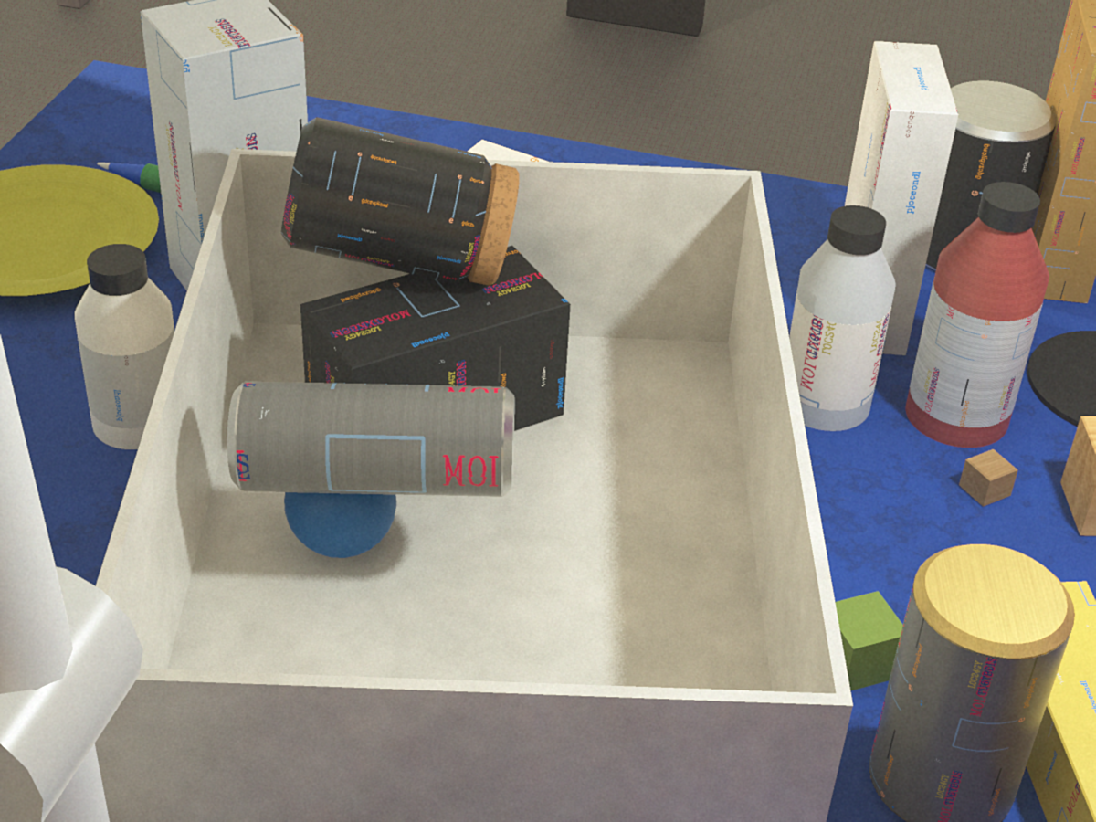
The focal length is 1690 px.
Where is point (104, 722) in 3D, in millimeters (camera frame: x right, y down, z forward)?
(-146, 103, 555)

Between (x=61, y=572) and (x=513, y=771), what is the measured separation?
210mm

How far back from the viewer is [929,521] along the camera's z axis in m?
0.912

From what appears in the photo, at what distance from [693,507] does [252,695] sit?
330 millimetres

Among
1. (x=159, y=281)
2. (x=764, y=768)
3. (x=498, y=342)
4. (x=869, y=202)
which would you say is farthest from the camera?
(x=159, y=281)

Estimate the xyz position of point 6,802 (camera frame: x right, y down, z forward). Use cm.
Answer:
(-16.8, 12.2, 52.4)

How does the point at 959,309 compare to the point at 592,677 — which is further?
the point at 959,309

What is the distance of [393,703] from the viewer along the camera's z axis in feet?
2.128

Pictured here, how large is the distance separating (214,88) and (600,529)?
12.80 inches

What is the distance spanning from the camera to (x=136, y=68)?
1275mm

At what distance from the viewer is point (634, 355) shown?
39.88 inches

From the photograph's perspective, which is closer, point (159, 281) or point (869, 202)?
point (869, 202)

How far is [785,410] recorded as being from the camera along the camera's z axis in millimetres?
802

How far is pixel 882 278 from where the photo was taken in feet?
3.014

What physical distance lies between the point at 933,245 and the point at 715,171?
8.11 inches

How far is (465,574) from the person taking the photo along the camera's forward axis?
2.822 ft

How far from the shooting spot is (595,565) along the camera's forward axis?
0.870 meters

